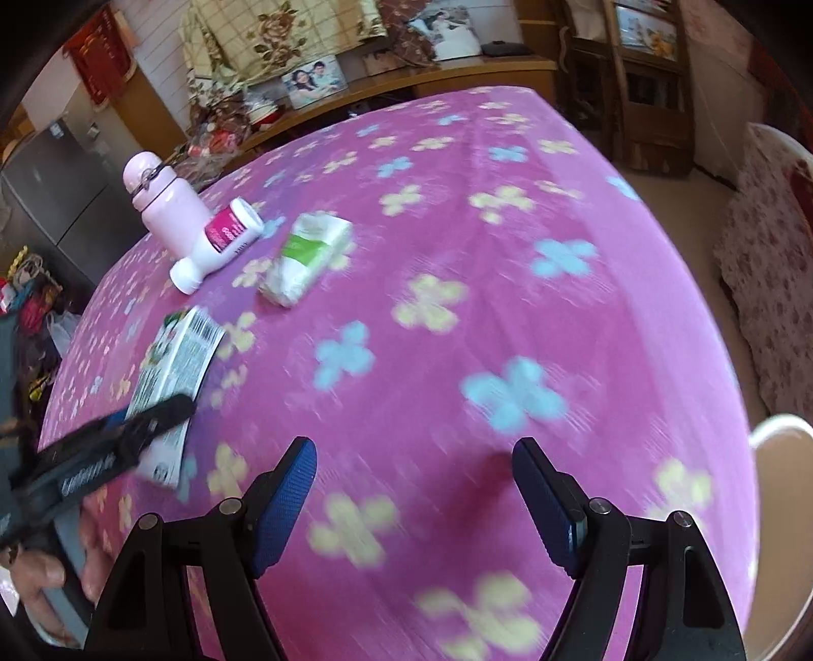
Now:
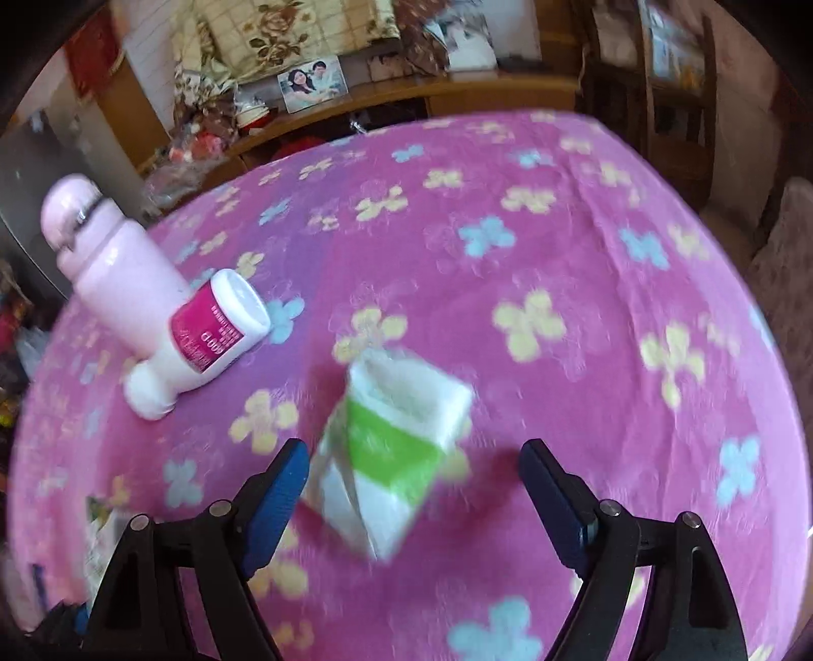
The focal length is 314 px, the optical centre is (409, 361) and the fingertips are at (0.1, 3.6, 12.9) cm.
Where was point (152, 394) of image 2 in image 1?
[189, 275]
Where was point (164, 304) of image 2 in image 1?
[199, 222]
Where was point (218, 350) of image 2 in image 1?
[232, 237]
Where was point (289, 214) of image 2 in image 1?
[283, 178]
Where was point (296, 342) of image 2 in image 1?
[278, 236]
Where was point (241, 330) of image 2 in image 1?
[246, 226]
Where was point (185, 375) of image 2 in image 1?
[211, 258]
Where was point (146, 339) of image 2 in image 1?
[187, 245]
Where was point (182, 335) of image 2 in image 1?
[211, 231]
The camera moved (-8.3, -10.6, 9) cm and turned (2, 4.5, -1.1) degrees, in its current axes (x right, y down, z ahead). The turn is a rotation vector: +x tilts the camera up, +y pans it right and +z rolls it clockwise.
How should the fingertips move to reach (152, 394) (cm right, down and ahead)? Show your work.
Match in image 1: (189, 275)
Lens distortion: too large to triangulate
Estimated depth: about 14.7 cm
Right of the camera: about -16.2 cm
Down from the camera: about 2.1 cm
From the fingertips = (right, down, depth) - fingertips = (-16.2, 2.1, 14.7) - (0.1, 3.6, 12.9) = (-16.3, -1.5, 1.8) cm
If I closed now, would that point be between the fingertips? no
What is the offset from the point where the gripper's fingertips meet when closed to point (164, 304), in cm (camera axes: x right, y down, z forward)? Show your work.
Match in image 1: (199, 222)
Lens distortion: too large to triangulate
Estimated depth: about 15.7 cm
Right of the camera: about -16.1 cm
Down from the camera: about -3.8 cm
From the fingertips = (right, down, depth) - fingertips = (-16.1, -3.8, 15.7) - (0.1, 3.6, 12.9) = (-16.2, -7.4, 2.8) cm
If I closed now, would that point be between the fingertips? no
